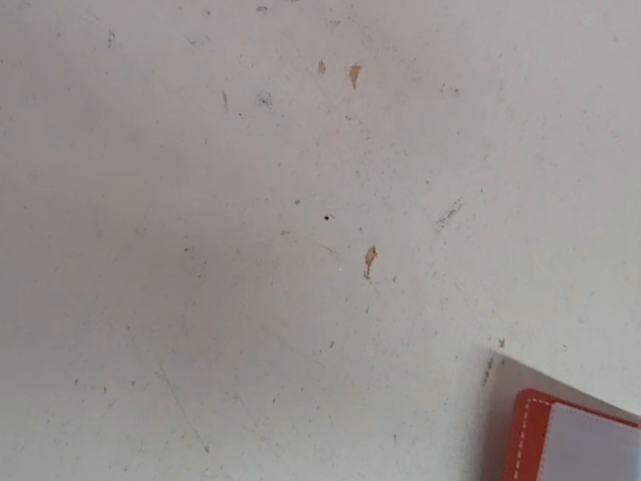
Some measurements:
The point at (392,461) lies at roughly 206 mm from the camera.
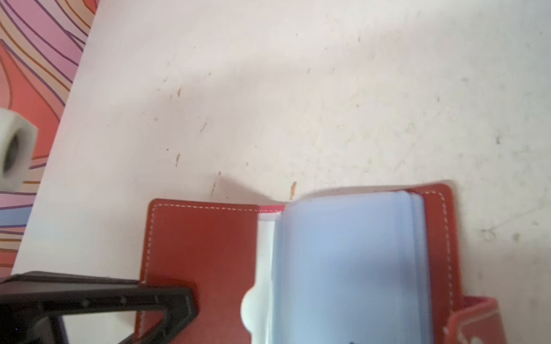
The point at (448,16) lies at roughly 149 mm from the camera.
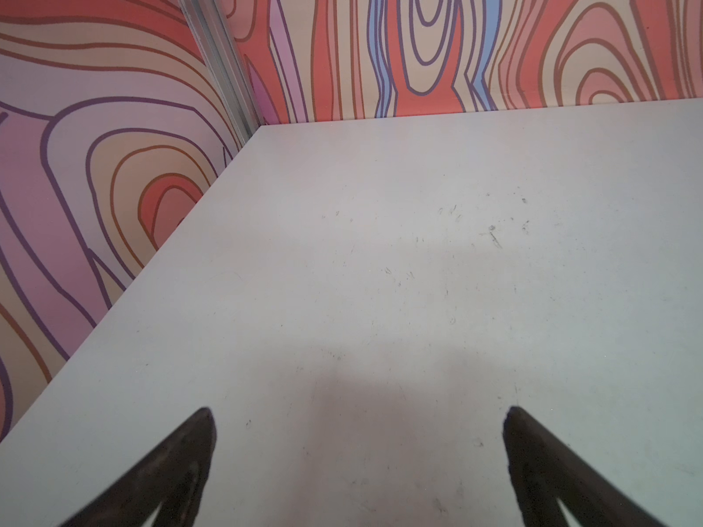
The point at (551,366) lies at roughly 162 mm from the camera.
